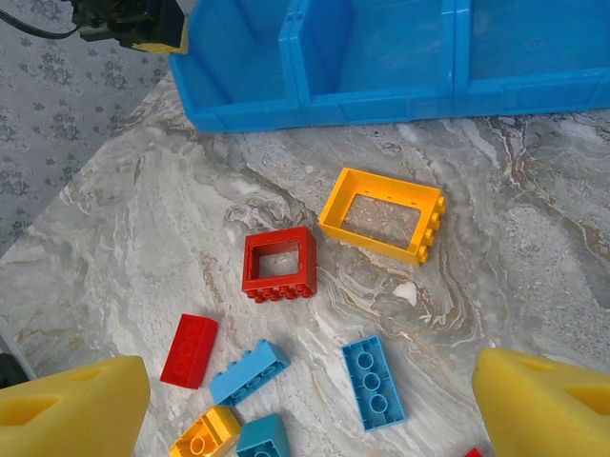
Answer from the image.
- To line up the gripper with the yellow open-frame lego at (355,183), which way, right or left, should the yellow open-frame lego at (355,183) be moved in the camera's view?
= left
- To approach the yellow open-frame lego at (355,183) from its side facing toward the gripper, should you come in from the left or right, in the camera's view?
= left
